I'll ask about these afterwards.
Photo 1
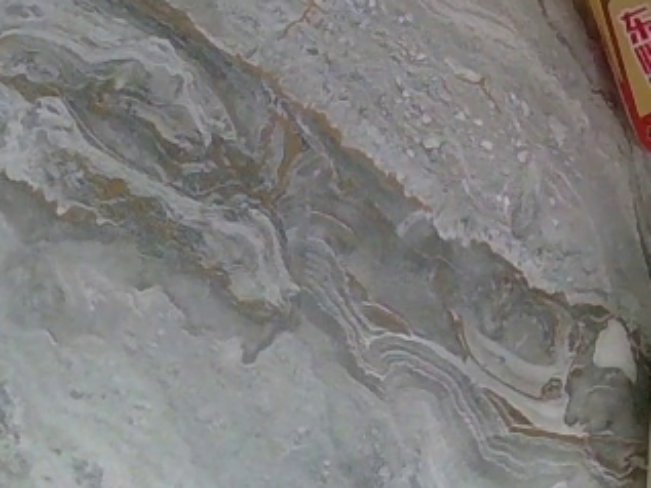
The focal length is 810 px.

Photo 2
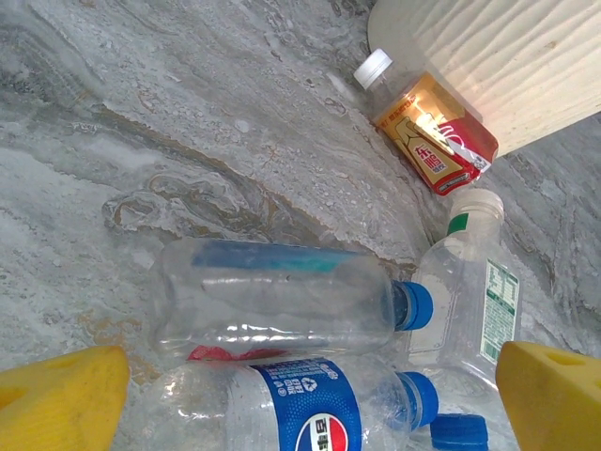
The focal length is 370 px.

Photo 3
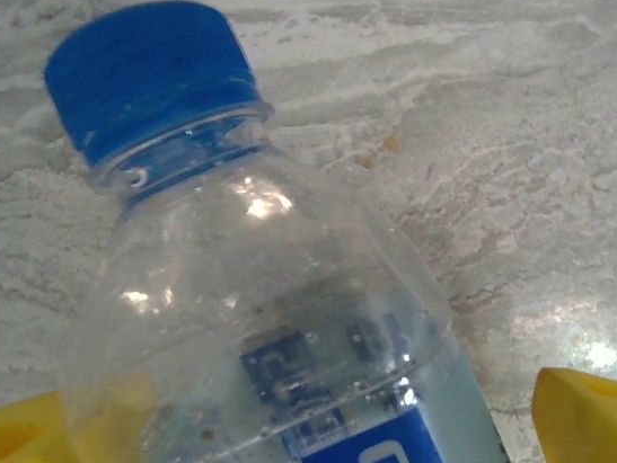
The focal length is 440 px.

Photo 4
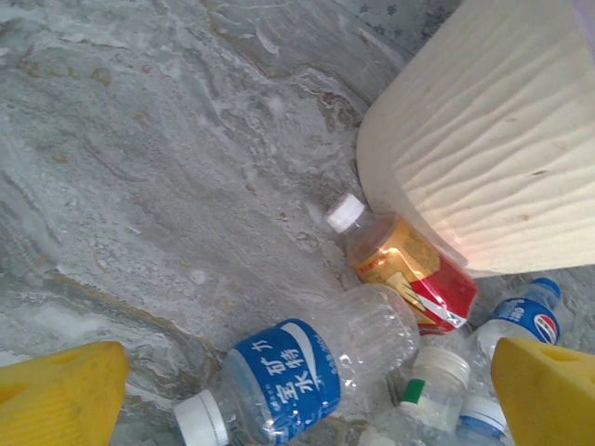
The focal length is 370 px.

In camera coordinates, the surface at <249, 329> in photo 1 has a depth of 7.8 inches.
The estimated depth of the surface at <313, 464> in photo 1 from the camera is 8.0 inches.
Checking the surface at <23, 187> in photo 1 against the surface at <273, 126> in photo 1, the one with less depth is the surface at <23, 187> in photo 1.
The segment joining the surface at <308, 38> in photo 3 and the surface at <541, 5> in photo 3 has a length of 2.2 inches.
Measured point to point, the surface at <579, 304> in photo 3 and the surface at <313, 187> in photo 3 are 2.9 inches apart.
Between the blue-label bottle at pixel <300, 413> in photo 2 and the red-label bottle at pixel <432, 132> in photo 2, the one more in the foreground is the blue-label bottle.
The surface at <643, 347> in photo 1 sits 10.8 inches from the camera.
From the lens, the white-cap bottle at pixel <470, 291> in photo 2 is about 9.1 inches away.
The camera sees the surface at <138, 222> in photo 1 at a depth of 7.4 inches.
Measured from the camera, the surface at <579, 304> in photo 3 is 4.2 inches away.
